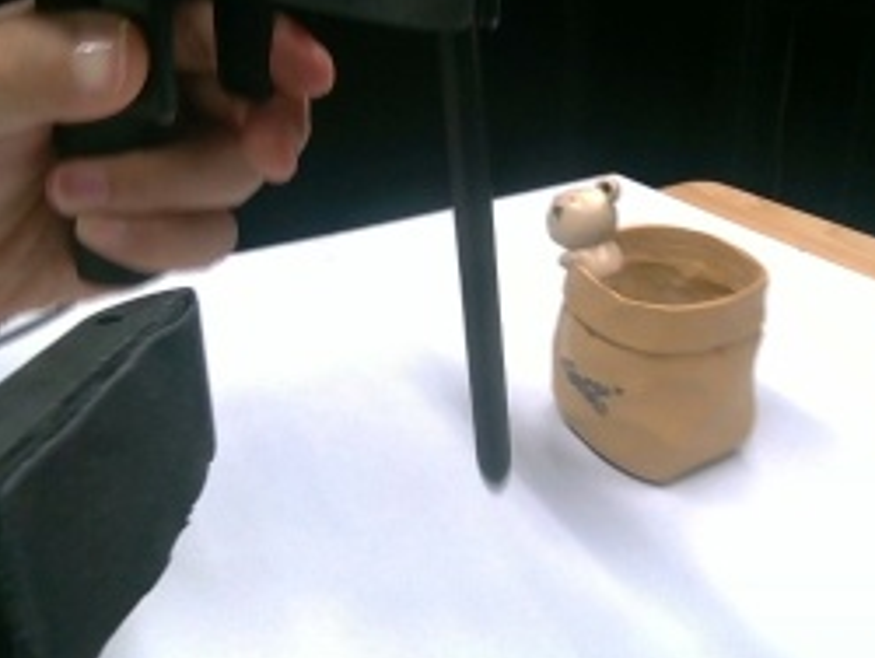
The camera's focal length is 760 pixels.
[request] Find the true width of the tan pouch. Reply in plain English.
[reply] 7.8 cm or so.
[request] Estimate how far from the lens the tan pouch is. Reply in plain English.
[reply] I'd say 26.6 cm.
